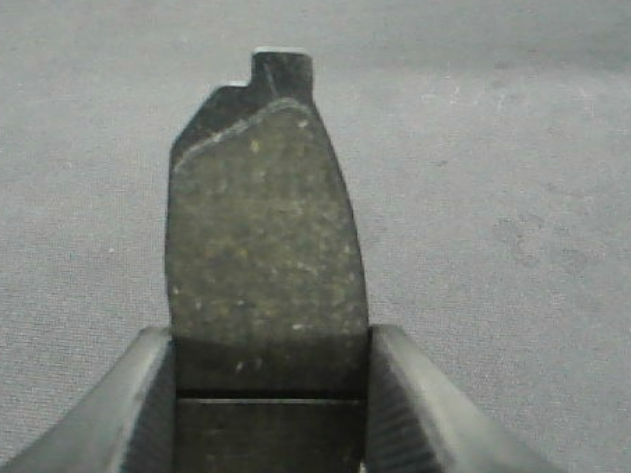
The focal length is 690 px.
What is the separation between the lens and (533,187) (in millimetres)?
504

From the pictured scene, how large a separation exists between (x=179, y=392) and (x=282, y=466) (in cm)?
2.3

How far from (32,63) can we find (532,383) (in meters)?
0.542

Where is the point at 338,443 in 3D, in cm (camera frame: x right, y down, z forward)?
(0.4, 3.6, 12.4)

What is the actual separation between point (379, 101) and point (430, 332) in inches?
9.70

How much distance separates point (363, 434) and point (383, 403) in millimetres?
18

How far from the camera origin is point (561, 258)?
0.454 m

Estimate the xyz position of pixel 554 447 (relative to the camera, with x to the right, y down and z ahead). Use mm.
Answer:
(120, 106, 365)

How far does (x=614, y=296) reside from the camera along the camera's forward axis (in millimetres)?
432

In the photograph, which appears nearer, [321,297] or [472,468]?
[472,468]

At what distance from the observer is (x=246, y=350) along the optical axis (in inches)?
4.65

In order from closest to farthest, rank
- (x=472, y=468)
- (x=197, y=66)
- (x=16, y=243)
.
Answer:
(x=472, y=468) → (x=16, y=243) → (x=197, y=66)

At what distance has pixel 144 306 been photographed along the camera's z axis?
17.23 inches

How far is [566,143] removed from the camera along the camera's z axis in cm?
53.9

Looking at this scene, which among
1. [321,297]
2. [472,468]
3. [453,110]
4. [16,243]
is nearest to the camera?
[472,468]

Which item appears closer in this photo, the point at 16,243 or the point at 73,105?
the point at 16,243

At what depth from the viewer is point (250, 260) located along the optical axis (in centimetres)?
11.6

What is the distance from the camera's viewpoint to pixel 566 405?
38.1 centimetres

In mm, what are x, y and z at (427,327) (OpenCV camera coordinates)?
(66, 54, 419)

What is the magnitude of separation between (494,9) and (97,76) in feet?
1.309

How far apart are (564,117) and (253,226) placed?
502mm

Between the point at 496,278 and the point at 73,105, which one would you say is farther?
the point at 73,105

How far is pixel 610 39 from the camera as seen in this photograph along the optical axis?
2.119 feet
